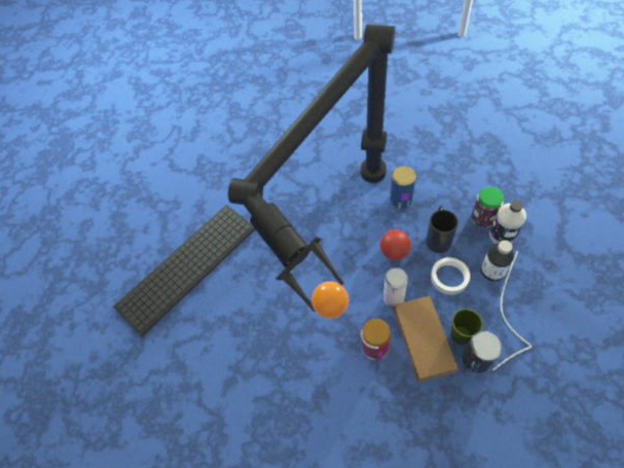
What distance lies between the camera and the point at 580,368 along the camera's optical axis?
1132 millimetres

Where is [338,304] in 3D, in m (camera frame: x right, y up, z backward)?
(0.052, -0.139, -0.937)

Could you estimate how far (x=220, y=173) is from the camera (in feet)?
5.04

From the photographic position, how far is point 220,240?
4.557ft

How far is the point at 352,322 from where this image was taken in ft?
4.07

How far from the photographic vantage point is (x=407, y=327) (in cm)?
118.0

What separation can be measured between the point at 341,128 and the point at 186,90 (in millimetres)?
613

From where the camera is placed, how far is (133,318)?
1288mm

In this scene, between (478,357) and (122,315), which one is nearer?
(478,357)

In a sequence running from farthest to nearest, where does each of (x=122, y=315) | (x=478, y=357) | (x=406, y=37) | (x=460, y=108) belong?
(x=406, y=37), (x=460, y=108), (x=122, y=315), (x=478, y=357)

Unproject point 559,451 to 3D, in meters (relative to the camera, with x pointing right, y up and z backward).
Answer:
(0.539, -0.472, -1.050)

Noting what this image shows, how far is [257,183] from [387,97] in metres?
0.76

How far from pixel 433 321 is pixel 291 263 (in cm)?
41.0

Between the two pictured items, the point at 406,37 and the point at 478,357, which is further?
the point at 406,37

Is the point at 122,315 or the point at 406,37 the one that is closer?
the point at 122,315

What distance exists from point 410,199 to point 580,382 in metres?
0.61

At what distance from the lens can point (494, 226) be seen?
4.197 feet

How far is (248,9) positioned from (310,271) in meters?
1.24

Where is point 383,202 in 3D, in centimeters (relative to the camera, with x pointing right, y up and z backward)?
(21.4, 9.5, -142.1)

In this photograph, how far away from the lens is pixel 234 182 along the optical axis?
1.09 m

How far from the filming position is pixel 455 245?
4.349ft

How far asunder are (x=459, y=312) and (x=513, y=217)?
289 mm

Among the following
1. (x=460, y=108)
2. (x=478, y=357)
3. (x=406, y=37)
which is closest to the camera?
(x=478, y=357)
